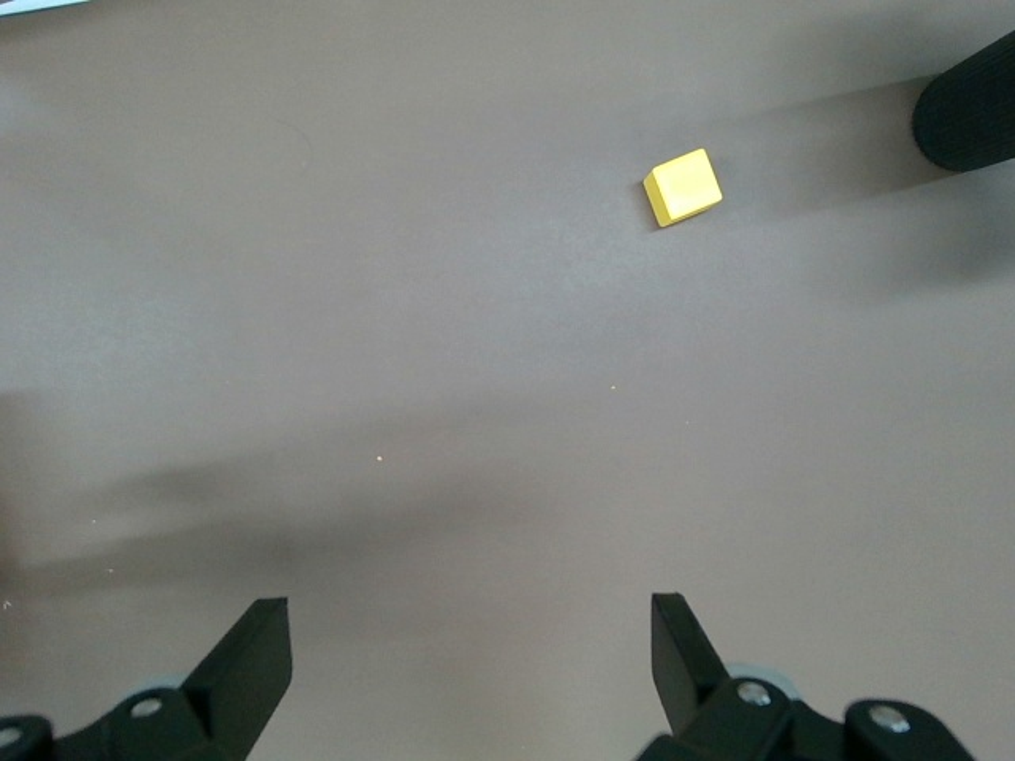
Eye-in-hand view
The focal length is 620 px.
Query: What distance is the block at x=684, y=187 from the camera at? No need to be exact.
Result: It's about 55 centimeters away.
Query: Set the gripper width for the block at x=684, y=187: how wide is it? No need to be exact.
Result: I'd put it at 6 centimeters.
